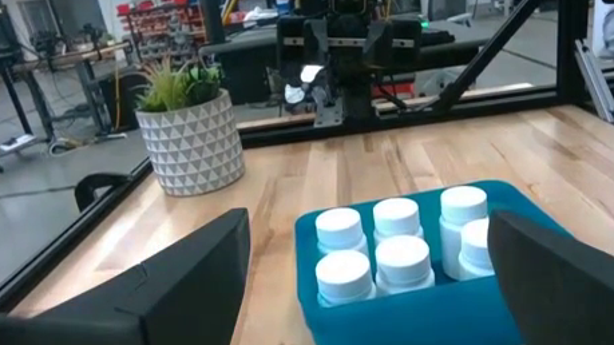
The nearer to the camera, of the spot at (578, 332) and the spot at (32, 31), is the spot at (578, 332).
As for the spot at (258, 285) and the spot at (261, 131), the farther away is the spot at (261, 131).
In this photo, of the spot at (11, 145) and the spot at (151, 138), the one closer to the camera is the spot at (151, 138).
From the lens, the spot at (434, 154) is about 51 centimeters away.
